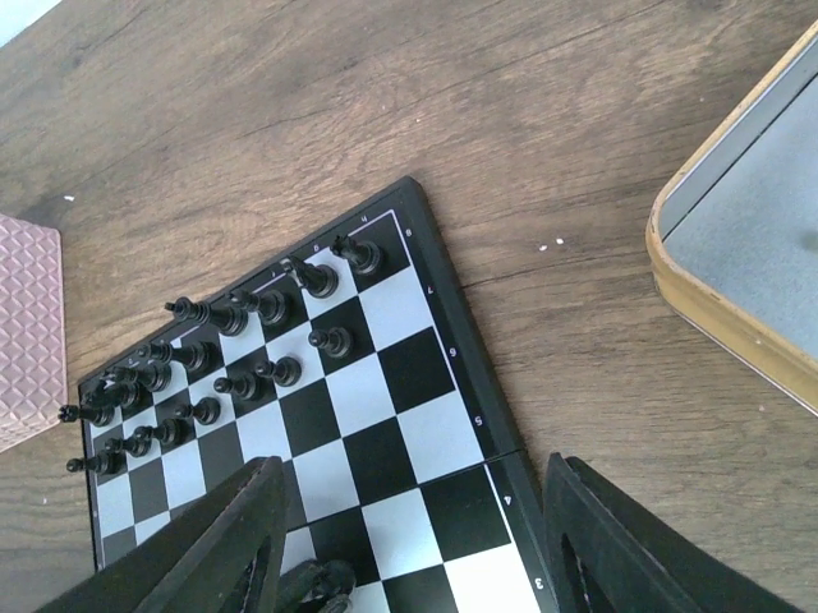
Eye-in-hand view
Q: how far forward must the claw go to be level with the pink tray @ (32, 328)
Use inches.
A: 10.2
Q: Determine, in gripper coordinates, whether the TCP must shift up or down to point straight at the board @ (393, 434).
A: down
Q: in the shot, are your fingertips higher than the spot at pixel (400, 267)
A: no
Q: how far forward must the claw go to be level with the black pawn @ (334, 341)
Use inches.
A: 5.6
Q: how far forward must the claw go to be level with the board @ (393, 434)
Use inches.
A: 4.4
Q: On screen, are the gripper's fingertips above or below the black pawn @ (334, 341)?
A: below
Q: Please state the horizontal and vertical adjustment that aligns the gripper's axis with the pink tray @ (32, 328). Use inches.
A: 11.5 to the left, 4.1 down
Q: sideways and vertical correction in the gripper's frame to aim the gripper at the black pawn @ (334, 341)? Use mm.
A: 39 to the left, 48 down
